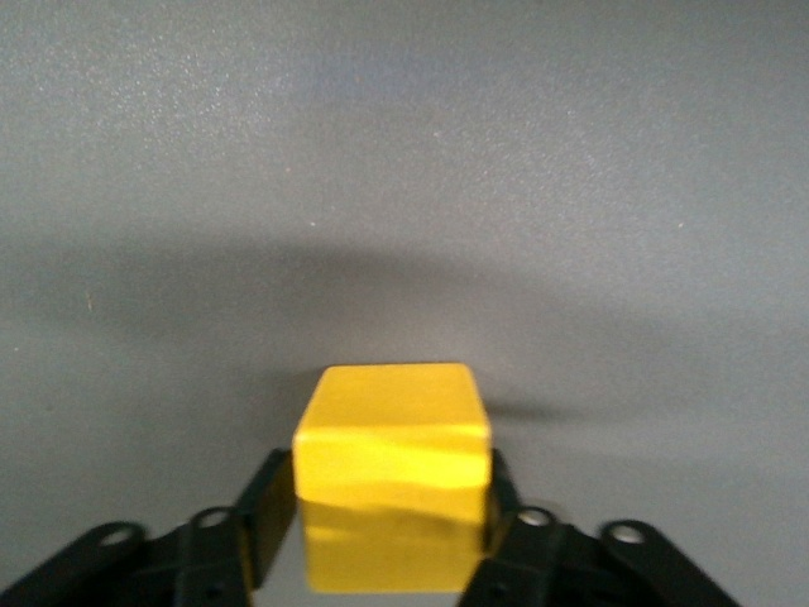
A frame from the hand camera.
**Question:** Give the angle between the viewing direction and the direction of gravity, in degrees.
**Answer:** 11°.

